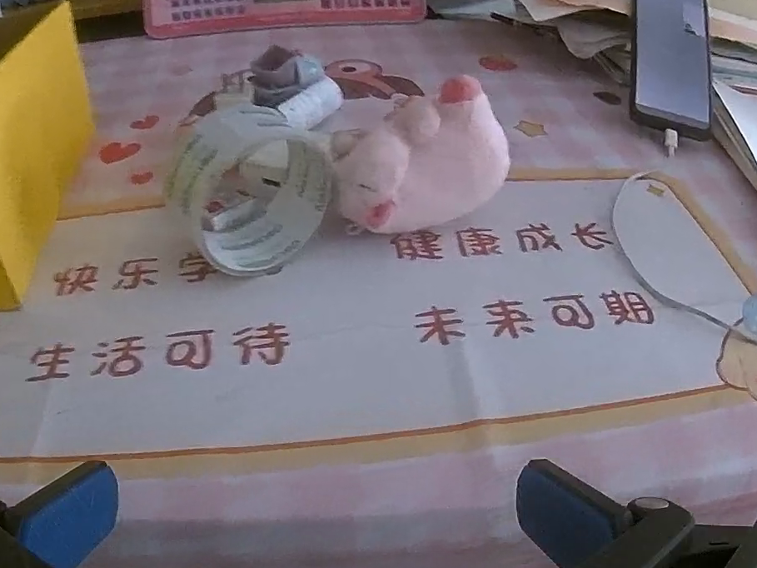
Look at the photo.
Would panning the wrist camera slightly left bring the phone nearer the image centre? Answer in JSON. -> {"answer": "no"}
If the photo were cut along a vertical line running between the pink plush pig and the phone, which piece would hold the pink plush pig, the left or right one? Answer in JSON. -> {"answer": "left"}
